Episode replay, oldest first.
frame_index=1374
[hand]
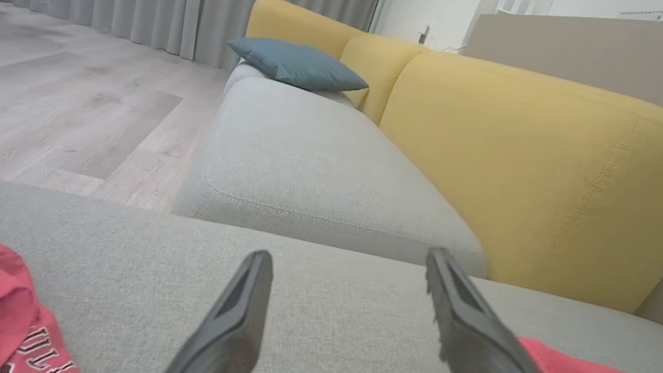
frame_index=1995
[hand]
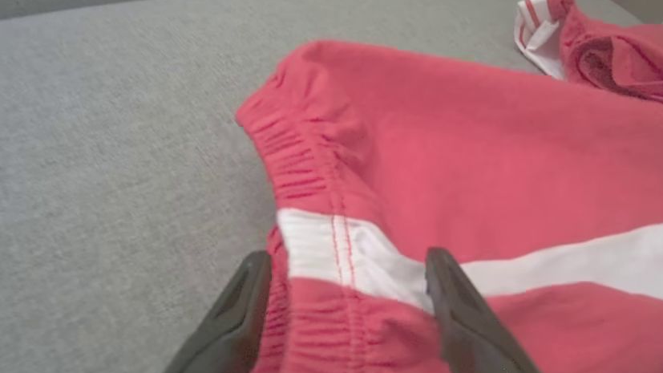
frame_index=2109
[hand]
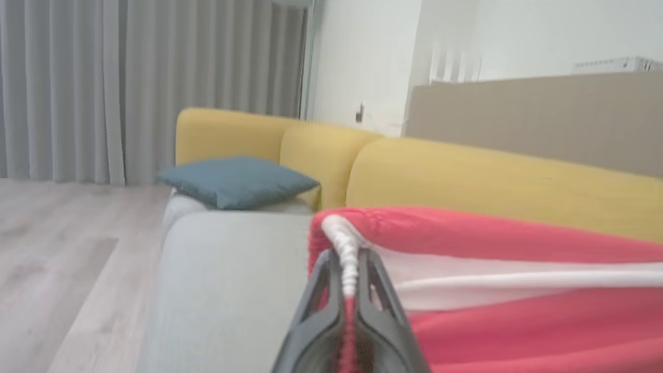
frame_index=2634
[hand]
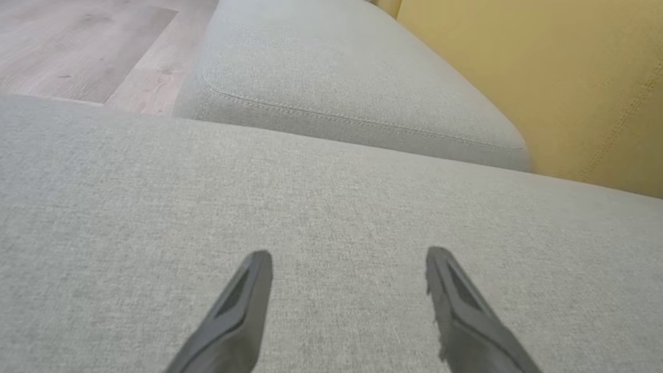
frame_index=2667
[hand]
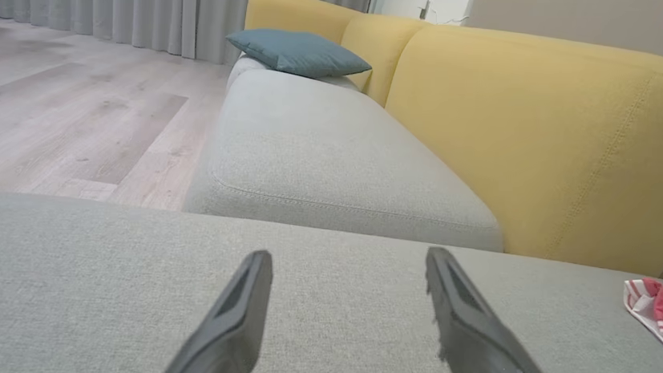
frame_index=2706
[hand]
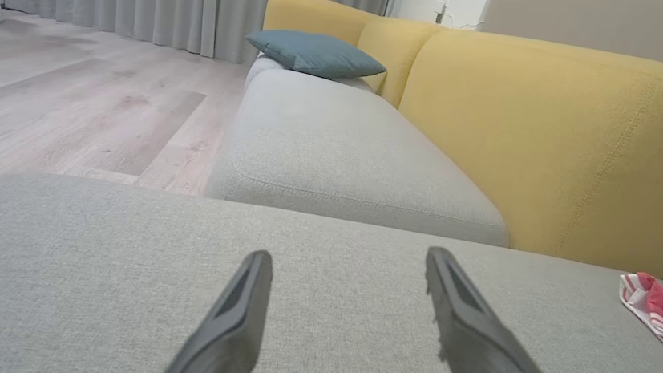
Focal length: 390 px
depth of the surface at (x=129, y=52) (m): 2.9
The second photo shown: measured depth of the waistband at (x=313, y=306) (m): 0.1
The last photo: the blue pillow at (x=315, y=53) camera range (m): 1.7
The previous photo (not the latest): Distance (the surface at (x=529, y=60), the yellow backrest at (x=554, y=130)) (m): 0.2
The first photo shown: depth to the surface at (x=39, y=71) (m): 1.9
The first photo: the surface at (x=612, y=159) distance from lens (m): 0.6
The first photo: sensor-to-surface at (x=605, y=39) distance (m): 1.1
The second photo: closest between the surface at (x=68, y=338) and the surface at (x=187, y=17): surface at (x=68, y=338)
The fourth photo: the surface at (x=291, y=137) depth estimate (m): 0.4
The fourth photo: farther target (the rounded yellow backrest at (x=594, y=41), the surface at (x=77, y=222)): rounded yellow backrest at (x=594, y=41)
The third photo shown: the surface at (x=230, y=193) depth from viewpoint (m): 1.4
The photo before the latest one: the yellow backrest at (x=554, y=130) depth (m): 0.7
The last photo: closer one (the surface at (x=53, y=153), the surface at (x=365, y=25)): surface at (x=53, y=153)
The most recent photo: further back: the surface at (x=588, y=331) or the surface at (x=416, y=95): surface at (x=416, y=95)
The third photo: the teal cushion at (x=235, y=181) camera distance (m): 1.5
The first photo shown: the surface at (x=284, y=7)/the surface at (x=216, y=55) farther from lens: surface at (x=216, y=55)
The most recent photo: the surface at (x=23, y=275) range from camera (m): 0.3
